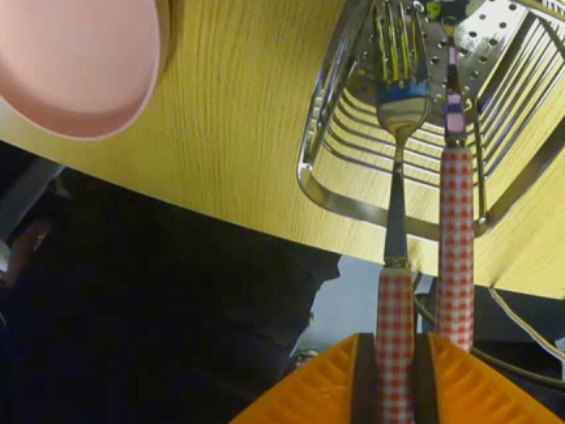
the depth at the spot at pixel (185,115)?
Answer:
approximately 28.3 centimetres
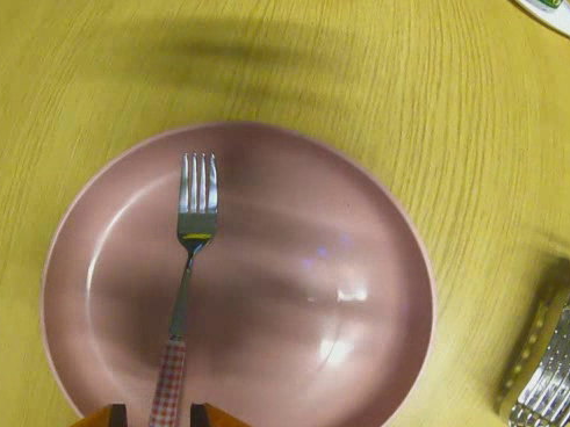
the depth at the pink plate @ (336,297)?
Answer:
approximately 19.2 centimetres
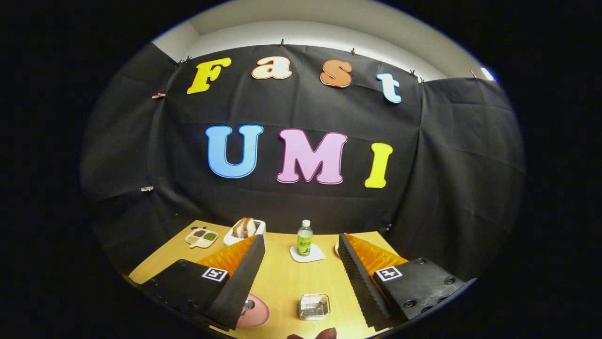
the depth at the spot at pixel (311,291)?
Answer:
approximately 37.9 centimetres
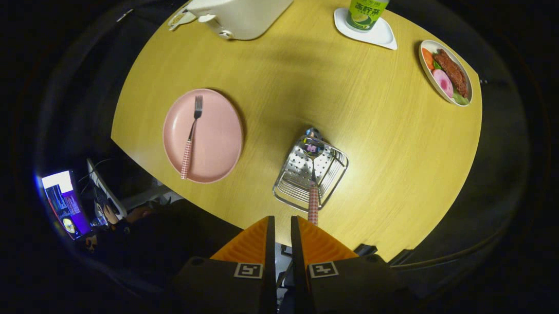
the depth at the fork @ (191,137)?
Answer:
approximately 32.6 centimetres
